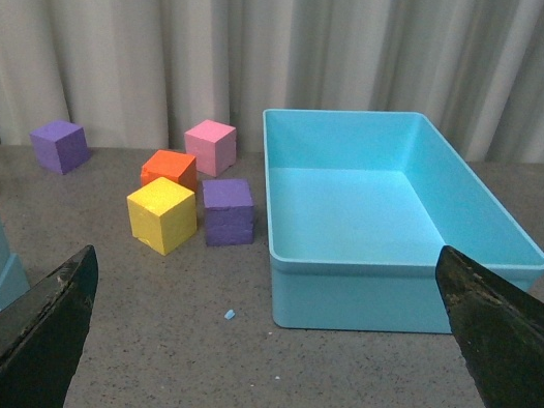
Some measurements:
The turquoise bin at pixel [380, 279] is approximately 279 mm in width.
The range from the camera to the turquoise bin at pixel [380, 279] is 353 mm.
